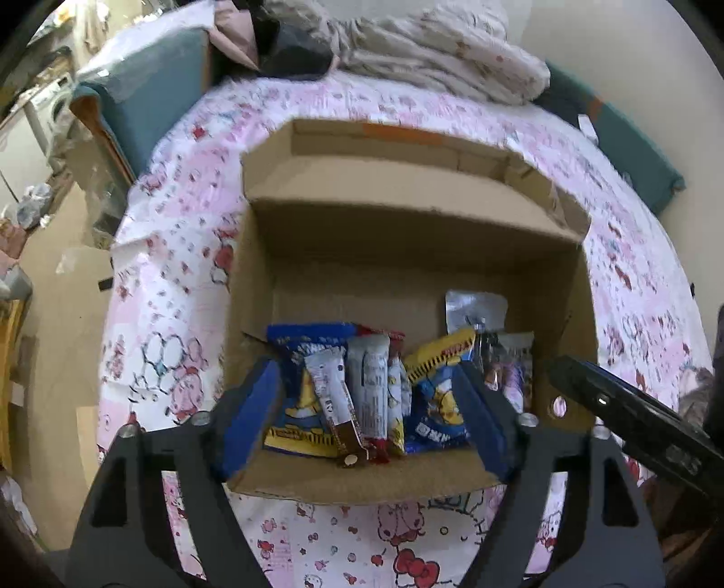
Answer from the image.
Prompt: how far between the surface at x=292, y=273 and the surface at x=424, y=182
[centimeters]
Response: 14.7 centimeters.

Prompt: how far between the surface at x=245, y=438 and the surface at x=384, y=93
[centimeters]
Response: 76.7 centimeters.

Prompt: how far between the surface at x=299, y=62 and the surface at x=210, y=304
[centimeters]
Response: 71.3 centimeters.

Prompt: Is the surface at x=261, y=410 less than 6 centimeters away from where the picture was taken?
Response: No.

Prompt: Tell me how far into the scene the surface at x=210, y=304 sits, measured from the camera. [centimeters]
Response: 26.2 centimeters.

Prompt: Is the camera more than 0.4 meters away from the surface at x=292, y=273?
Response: No.

